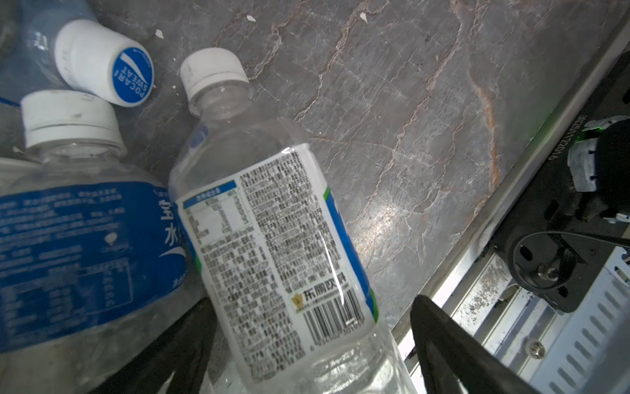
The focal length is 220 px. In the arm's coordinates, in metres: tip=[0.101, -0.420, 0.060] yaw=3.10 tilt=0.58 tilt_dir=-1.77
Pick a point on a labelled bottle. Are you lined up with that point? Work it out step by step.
Labelled bottle: at (279, 264)
Spot straight below the gripper: (313, 314)
Error right in the image ≈ -0.015 m
Error up in the image ≈ 0.023 m
Image right, in the arm's axes = (cos(yaw), sin(yaw)) = (cos(3.10), sin(3.10)) = (-0.999, 0.042)
Image up, in the arm's axes = (-sin(yaw), cos(yaw)) = (-0.042, -0.999)
Move = error right × image right + error up × image up = -0.015 × (-0.999, 0.042) + 0.023 × (-0.042, -0.999) = (0.014, -0.024) m
New position = tip + move = (0.101, -0.420) + (0.014, -0.024) = (0.115, -0.444) m
Distance to move = √(0.014² + (-0.024)²) = 0.028 m
Lined up (within 0.02 m)? 0.028 ≥ 0.02, so no
